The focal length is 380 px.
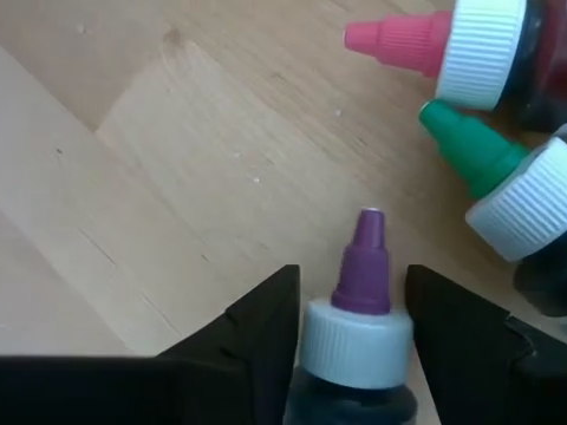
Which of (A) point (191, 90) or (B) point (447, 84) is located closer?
(B) point (447, 84)

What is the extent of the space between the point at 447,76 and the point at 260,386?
77mm

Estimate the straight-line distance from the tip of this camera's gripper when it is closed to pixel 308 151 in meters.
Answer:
0.042

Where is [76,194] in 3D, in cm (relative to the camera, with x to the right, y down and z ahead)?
(-7.4, -0.7, 14.5)

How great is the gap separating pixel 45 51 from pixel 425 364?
168 mm

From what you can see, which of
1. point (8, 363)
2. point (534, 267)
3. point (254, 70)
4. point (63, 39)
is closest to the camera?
point (8, 363)

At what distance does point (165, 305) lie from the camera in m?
0.132

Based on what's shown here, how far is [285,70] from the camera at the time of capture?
0.399ft

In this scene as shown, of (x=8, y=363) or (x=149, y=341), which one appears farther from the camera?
(x=149, y=341)

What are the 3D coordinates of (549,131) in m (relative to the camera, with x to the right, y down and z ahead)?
(0.062, -0.019, 0.083)

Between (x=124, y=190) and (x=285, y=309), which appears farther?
(x=124, y=190)

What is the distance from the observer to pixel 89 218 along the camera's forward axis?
14.3cm

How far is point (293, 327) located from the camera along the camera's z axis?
9.0 centimetres

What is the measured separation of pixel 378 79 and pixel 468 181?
4.5cm

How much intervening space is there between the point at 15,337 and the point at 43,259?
3.2 cm

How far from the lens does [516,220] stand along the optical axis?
0.250 feet

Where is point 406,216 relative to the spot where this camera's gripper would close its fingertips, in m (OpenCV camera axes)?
(0.016, -0.019, 0.001)

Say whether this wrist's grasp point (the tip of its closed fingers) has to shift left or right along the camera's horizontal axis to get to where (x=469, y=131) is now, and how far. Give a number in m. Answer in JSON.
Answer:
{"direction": "right", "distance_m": 0.022}

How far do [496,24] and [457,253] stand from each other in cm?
5.8

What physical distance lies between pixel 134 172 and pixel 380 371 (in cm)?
10.4

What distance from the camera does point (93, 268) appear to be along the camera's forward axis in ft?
0.464

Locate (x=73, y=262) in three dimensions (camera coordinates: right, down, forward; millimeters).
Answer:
(-75, 18, 144)

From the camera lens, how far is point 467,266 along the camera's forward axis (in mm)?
103

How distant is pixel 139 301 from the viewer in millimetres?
135

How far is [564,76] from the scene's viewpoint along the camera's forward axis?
7.3 cm

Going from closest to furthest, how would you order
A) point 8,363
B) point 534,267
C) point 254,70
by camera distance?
point 8,363, point 534,267, point 254,70

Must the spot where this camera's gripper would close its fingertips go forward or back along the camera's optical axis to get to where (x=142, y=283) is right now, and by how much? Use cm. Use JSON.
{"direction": "forward", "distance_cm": 2.7}
